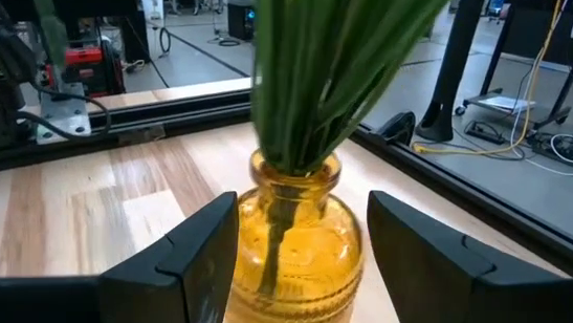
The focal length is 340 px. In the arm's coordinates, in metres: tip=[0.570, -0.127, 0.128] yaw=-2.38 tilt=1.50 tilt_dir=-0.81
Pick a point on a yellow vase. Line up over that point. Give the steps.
Yellow vase: at (298, 242)
Where the gripper would land: (304, 206)
Offset right in the image ~ -0.001 m
Offset up in the image ~ -0.003 m
Image right, in the arm's axes = (cos(yaw), sin(yaw)) = (cos(-2.38), sin(-2.38)) = (-0.724, -0.690)
Image up, in the arm's axes = (-sin(yaw), cos(yaw)) = (0.690, -0.724)
Move = offset right * image right + offset up * image up = -0.001 * (-0.724, -0.690) + (-0.003) * (0.690, -0.724) = (-0.001, 0.003) m
Goal = tip + move = (0.570, -0.127) + (-0.001, 0.003) = (0.569, -0.124) m
Distance to move = sqrt((-0.001)**2 + 0.003**2) = 0.003 m
Lined up to begin with (within 0.02 m)? 0.003 < 0.02, so yes
